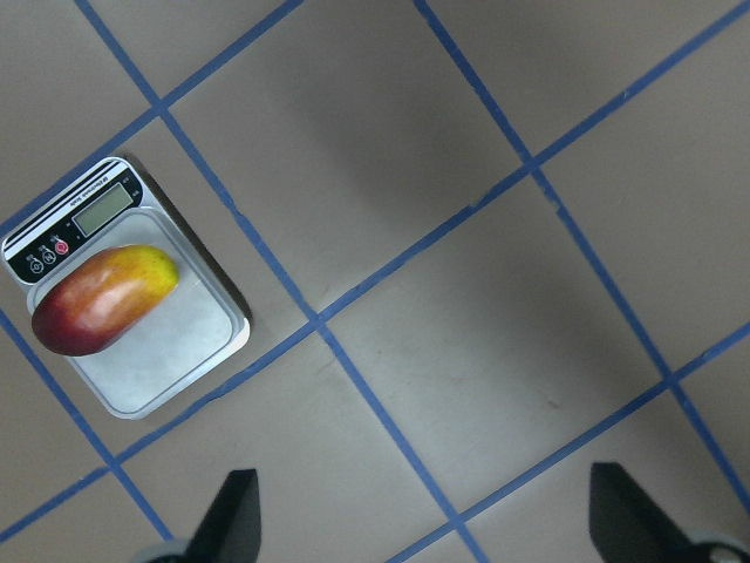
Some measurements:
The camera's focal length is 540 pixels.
Query: How should the jaws travel relative to themselves to get to the mango @ [110, 292]?
Result: 221 mm to the left, 21 mm up, 261 mm forward
Query: How do I get my jaws over to the silver scale @ [110, 208]? Need all three directions.
Result: 250 mm to the left, 87 mm up, 327 mm forward
